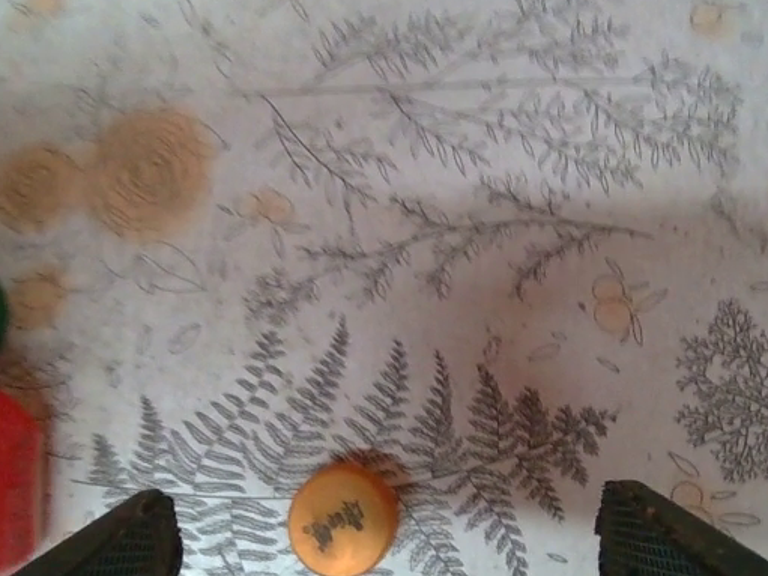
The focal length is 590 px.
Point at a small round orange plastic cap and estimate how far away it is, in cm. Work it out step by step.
Position in the image: (343, 513)
Edges: (302, 562), (382, 481)
Size in pixels = √((382 − 302)² + (562 − 481)²) = 114 px
Actual size ≈ 3.0 cm
Depth = focal length × actual size / size in pixels = 590 × 3.0 / 114 = 15.5 cm
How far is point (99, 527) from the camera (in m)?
0.074
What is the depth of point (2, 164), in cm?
19.8
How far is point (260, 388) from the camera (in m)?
0.177
